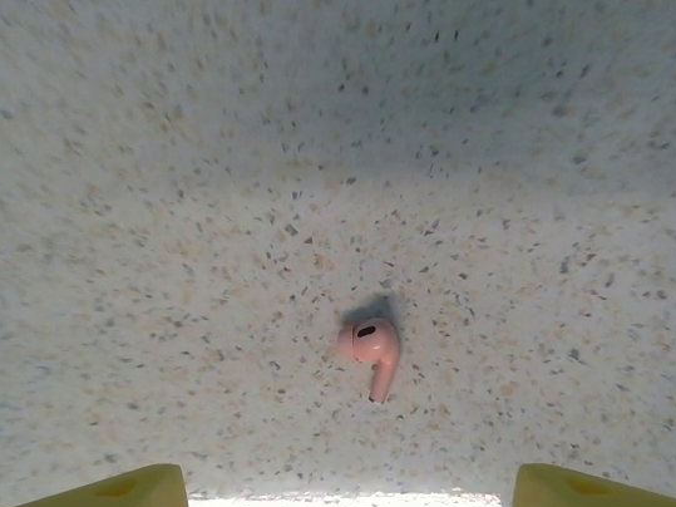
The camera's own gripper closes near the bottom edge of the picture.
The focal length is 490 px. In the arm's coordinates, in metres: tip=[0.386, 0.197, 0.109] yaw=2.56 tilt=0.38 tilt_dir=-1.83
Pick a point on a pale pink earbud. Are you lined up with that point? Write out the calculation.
Pale pink earbud: pixel (369, 349)
Where the gripper would land: (378, 378)
Gap right in the picture ≈ -0.003 m
Gap up in the picture ≈ 0.011 m
Picture right, in the arm's axes = (cos(yaw), sin(yaw)) = (cos(2.56), sin(2.56)) = (-0.836, 0.549)
Picture up, in the arm's axes = (-sin(yaw), cos(yaw)) = (-0.549, -0.836)
Move = gap right × picture right + gap up × picture up = -0.003 × (-0.836, 0.549) + 0.011 × (-0.549, -0.836) = (-0.004, -0.011) m
New position = tip + move = (0.386, 0.197) + (-0.004, -0.011) = (0.382, 0.186) m
Length of the move = √((-0.004)² + (-0.011)²) = 0.012 m
Lined up (within 0.02 m)? 0.012 < 0.02, so yes
